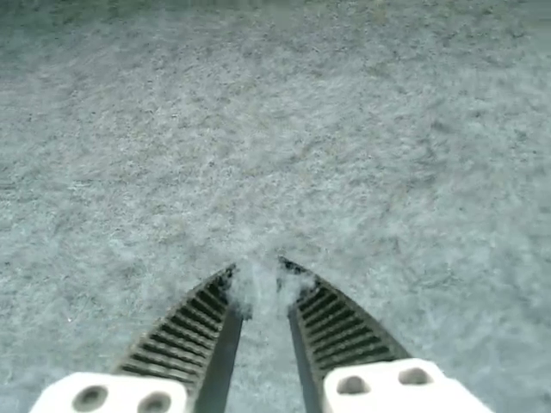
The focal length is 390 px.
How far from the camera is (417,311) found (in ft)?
0.553

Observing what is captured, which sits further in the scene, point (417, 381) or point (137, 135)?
point (137, 135)

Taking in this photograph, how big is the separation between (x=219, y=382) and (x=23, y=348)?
0.130 metres

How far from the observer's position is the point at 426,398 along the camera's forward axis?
0.233 feet

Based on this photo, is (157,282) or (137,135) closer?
(157,282)

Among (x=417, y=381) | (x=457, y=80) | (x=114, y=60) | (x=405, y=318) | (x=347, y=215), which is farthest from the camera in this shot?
(x=114, y=60)

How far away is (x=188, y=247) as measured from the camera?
191 millimetres

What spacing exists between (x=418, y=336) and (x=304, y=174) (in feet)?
0.310

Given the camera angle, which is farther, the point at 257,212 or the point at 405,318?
the point at 257,212

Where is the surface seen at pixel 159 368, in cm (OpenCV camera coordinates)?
(-2.5, 3.5, 8.4)

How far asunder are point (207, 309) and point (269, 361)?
0.230ft

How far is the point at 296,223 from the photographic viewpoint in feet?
0.631

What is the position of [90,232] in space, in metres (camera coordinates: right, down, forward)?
(-0.095, 0.013, 0.200)

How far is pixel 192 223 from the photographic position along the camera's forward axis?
0.197m

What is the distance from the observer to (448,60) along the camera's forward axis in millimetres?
232

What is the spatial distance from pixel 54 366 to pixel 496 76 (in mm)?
271

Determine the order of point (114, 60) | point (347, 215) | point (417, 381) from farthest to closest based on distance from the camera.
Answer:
1. point (114, 60)
2. point (347, 215)
3. point (417, 381)

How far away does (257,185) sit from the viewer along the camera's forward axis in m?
0.204

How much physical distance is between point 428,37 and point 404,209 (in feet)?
0.399

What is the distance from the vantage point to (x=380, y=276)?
177 mm

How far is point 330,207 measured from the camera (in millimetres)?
195

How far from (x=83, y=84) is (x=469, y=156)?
0.236 meters

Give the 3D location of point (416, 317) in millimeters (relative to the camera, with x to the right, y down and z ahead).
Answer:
(60, 47, 167)
